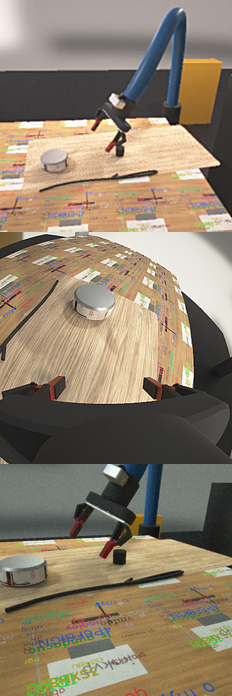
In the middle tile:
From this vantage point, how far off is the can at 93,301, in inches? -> approximately 8.0 in
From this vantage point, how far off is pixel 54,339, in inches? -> approximately 7.1 in
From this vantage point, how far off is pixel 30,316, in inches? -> approximately 6.9 in
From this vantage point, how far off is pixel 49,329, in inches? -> approximately 7.3 in
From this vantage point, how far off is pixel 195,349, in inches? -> approximately 82.9 in
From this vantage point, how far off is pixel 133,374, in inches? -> approximately 8.2 in
